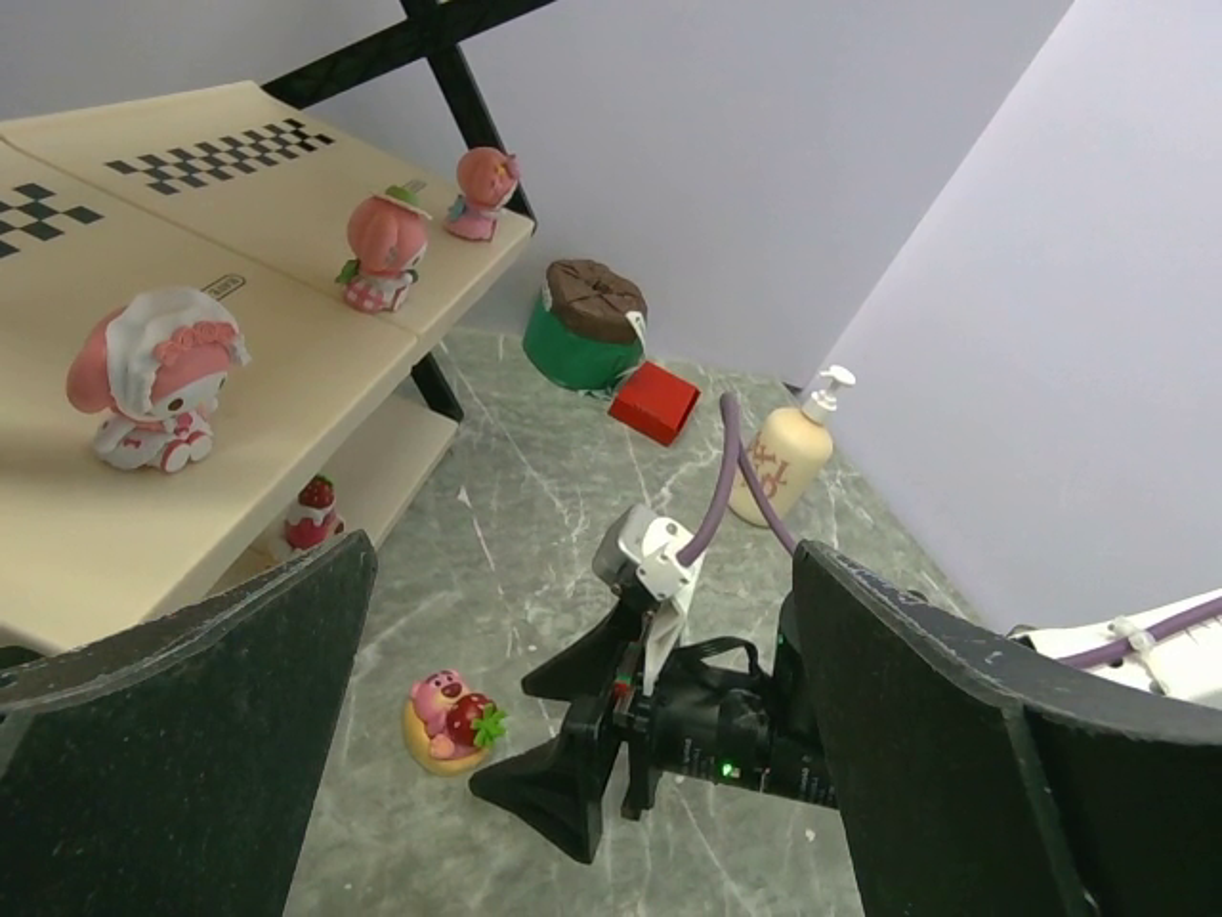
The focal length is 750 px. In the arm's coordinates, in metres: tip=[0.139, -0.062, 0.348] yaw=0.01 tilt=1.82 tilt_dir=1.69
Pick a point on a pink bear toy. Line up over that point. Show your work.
Pink bear toy: at (388, 239)
Spot straight below the gripper: (424, 818)
Gap right in the image ~ -0.086 m
Gap up in the image ~ 0.244 m
Image right, in the arm's axes = (cos(yaw), sin(yaw)) = (cos(0.01), sin(0.01)) = (1.000, 0.010)
Image up, in the arm's axes = (-sin(yaw), cos(yaw)) = (-0.010, 1.000)
Move = gap right * image right + gap up * image up = -0.086 * (1.000, 0.010) + 0.244 * (-0.010, 1.000) = (-0.088, 0.243) m
Goal = tip + move = (0.139, -0.062) + (-0.088, 0.243) = (0.051, 0.181) m
Length of the move = sqrt((-0.088)**2 + 0.243**2) = 0.258 m
Already lined up (within 0.02 m)? 0.258 >= 0.02, so no
